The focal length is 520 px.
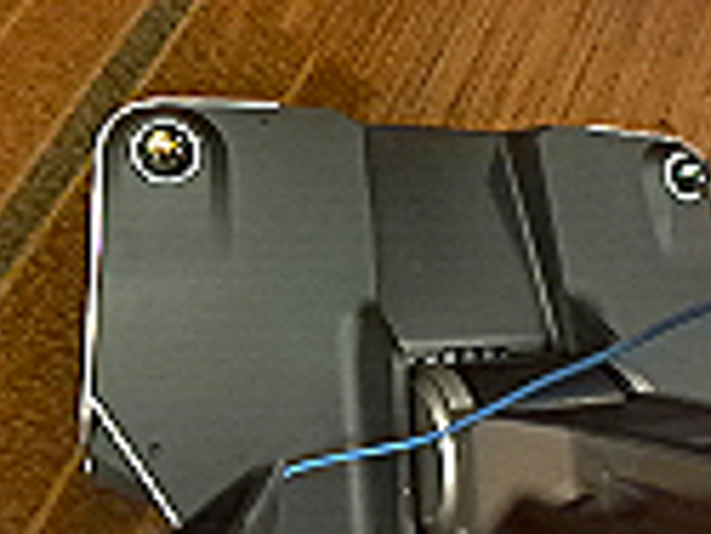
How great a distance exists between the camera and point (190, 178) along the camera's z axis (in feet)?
1.361

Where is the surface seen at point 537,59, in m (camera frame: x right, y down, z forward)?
(0.319, -0.365, 0.904)

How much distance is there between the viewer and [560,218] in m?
0.510

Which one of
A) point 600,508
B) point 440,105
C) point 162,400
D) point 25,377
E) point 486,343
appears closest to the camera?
point 600,508

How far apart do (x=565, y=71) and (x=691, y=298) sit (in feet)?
1.771

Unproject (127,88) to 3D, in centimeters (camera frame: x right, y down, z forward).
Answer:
(-30.4, -23.9, 69.0)

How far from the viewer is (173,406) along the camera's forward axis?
38.0 centimetres

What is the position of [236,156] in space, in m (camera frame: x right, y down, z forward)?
(-0.099, -0.092, 0.428)

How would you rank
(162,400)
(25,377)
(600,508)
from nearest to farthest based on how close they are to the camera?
(600,508), (162,400), (25,377)

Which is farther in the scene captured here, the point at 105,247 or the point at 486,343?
the point at 486,343

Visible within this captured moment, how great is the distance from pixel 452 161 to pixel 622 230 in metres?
0.193

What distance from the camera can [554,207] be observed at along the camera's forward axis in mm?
512

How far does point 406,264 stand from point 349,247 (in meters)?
0.076

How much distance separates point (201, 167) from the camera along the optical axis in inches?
16.50

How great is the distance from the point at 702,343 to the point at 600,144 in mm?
235

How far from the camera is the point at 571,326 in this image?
1.607 ft

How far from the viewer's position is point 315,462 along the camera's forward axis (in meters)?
0.380

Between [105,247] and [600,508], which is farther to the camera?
[105,247]

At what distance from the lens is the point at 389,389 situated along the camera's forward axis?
38.6 centimetres

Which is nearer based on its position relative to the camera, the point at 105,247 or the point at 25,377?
the point at 105,247

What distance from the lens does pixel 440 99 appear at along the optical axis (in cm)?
83.4

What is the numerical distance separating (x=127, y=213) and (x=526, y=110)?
0.702 meters

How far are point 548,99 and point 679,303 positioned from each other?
491 mm
